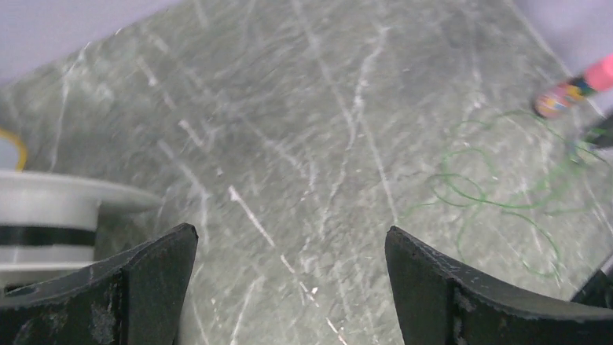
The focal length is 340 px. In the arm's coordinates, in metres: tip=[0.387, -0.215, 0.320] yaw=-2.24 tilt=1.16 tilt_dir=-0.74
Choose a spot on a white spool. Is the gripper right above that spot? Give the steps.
White spool: at (42, 213)
Spot straight below the gripper: (256, 265)
Offset right in the image ≈ -0.189 m
Offset up in the image ≈ 0.031 m
Image right, in the arm's axes = (cos(yaw), sin(yaw)) = (cos(-2.24), sin(-2.24)) = (-0.620, -0.784)
Image up, in the arm's axes = (-sin(yaw), cos(yaw)) = (0.784, -0.620)
Move = offset right · image right + offset up · image up = -0.189 · (-0.620, -0.784) + 0.031 · (0.784, -0.620) = (0.141, 0.129) m
Goal = tip + move = (0.387, -0.215) + (0.141, 0.129) = (0.528, -0.086) m
Length of the move = √(0.141² + 0.129²) = 0.191 m
Lined up (within 0.02 m)? 0.191 ≥ 0.02, so no
